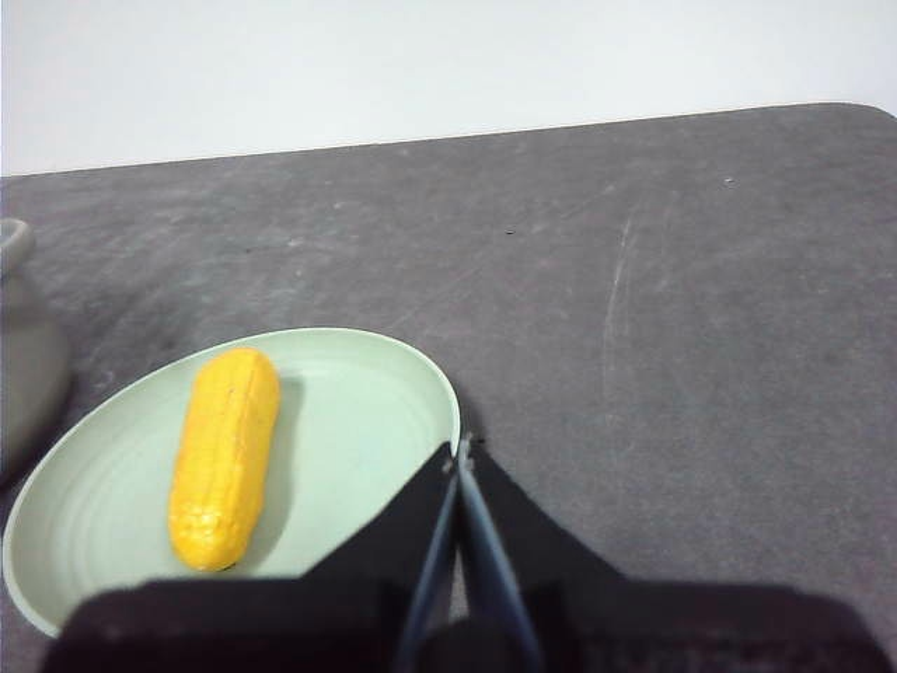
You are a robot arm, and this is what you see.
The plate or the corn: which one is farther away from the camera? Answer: The plate is further away.
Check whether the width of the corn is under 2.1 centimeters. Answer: no
